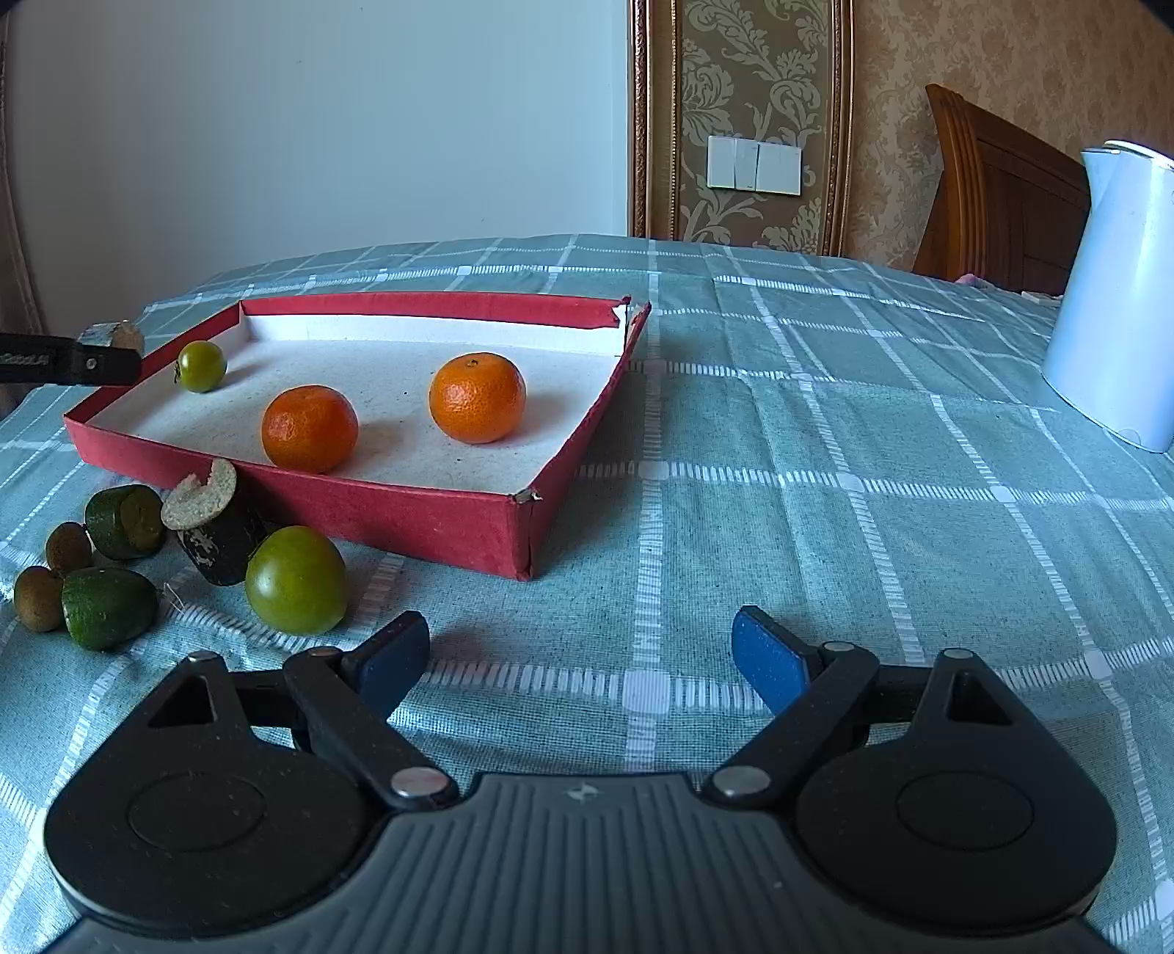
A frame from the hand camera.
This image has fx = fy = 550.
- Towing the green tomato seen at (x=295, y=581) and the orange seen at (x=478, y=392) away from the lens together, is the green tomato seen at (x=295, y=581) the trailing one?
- yes
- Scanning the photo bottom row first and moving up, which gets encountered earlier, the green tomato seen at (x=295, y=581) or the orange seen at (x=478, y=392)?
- the green tomato
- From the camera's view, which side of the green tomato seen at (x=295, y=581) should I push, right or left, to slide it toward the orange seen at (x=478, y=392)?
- left
